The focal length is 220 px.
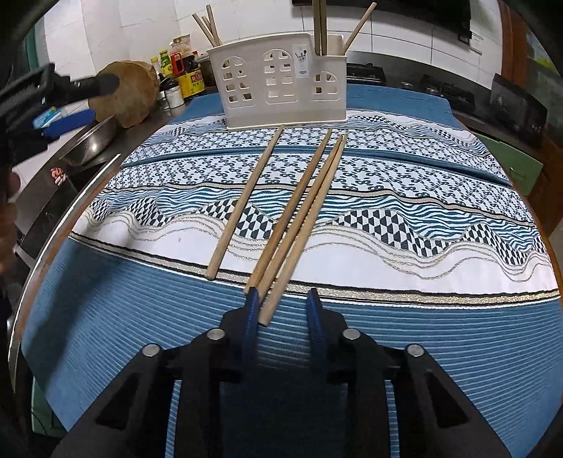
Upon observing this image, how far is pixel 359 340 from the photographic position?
0.07 metres

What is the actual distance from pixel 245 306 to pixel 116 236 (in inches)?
8.06

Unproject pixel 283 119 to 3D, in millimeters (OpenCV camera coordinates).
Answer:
(4, -179, 290)

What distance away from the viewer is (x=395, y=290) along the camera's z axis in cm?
12.8

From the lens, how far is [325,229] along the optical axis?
167mm

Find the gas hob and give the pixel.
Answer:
(439,88)

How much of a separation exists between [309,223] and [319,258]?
0.104ft

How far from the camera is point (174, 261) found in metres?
0.17

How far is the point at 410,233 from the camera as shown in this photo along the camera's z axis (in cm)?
15.3

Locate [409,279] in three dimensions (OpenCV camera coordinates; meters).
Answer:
(0.090, 0.028, 0.131)

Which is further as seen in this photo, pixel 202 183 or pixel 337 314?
pixel 202 183

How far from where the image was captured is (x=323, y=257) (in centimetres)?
15.2

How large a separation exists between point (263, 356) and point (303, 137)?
0.25 m

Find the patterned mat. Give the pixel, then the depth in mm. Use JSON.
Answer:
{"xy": [422, 225], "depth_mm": 157}

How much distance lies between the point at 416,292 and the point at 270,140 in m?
0.24

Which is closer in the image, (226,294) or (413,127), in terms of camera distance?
(226,294)

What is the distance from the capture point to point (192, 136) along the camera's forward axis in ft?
1.06

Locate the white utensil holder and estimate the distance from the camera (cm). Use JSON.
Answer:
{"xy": [281, 84], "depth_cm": 24.5}

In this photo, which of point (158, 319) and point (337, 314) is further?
point (158, 319)

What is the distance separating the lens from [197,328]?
130 mm
